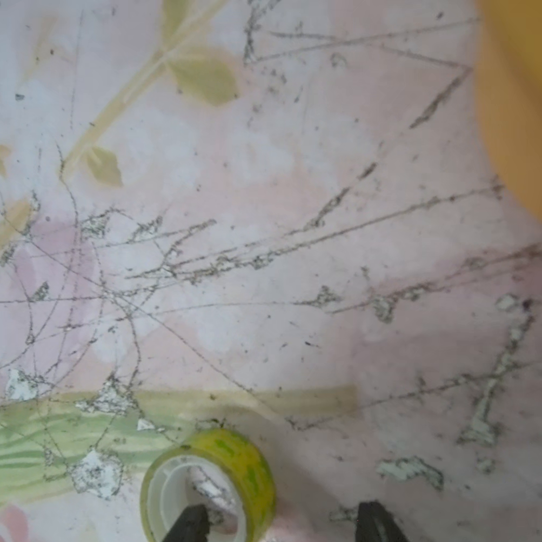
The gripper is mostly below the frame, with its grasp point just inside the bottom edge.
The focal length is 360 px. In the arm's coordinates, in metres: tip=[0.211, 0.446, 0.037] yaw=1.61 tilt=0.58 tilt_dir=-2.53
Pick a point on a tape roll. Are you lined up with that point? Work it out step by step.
Tape roll: at (249, 463)
Going straight down, the gripper lands at: (303, 490)
Error right in the picture ≈ -0.016 m
Error up in the picture ≈ 0.009 m
Picture right, in the arm's axes = (cos(yaw), sin(yaw)) = (cos(1.61), sin(1.61)) = (-0.039, 0.999)
Picture up, in the arm's axes = (-sin(yaw), cos(yaw)) = (-0.999, -0.039)
Move = error right × picture right + error up × picture up = -0.016 × (-0.039, 0.999) + 0.009 × (-0.999, -0.039) = (-0.008, -0.016) m
Goal = tip + move = (0.211, 0.446) + (-0.008, -0.016) = (0.203, 0.430) m
Length of the move = √((-0.008)² + (-0.016)²) = 0.018 m
Lined up (within 0.02 m)? 0.018 < 0.02, so yes
